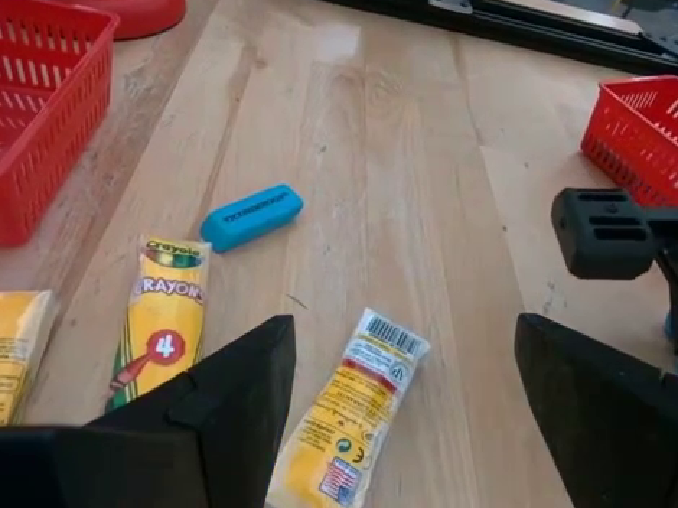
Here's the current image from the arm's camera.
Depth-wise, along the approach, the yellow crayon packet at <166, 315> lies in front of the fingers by 0.08 metres.
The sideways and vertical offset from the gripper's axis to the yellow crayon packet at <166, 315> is 0.09 metres to the left and 0.04 metres down.
